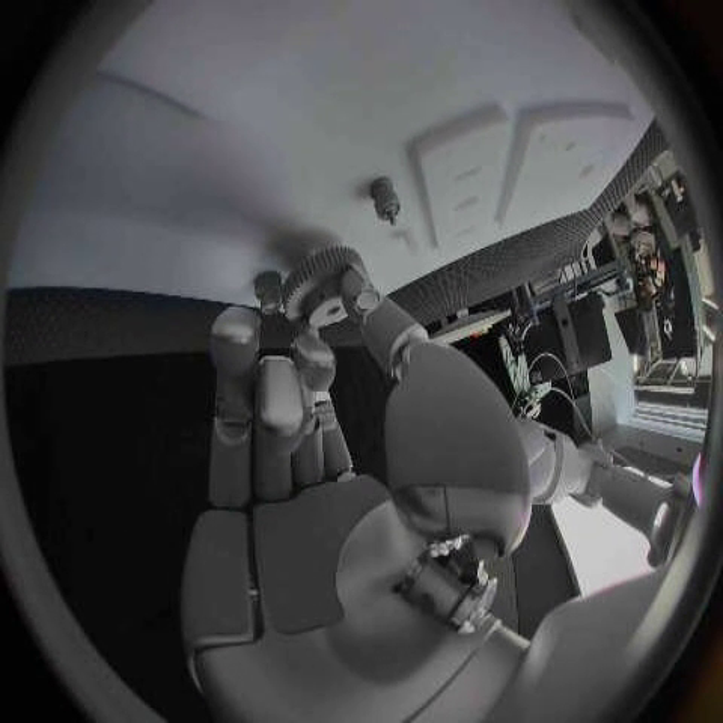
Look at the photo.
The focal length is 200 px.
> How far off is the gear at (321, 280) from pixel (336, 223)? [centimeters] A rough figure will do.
roughly 3 cm
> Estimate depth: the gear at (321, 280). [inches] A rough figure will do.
roughly 5 in
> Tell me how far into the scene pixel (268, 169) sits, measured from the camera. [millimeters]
roughly 68 mm
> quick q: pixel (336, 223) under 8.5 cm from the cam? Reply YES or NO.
NO
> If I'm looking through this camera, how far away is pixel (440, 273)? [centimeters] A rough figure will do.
roughly 26 cm
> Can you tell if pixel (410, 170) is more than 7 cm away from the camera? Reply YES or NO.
YES
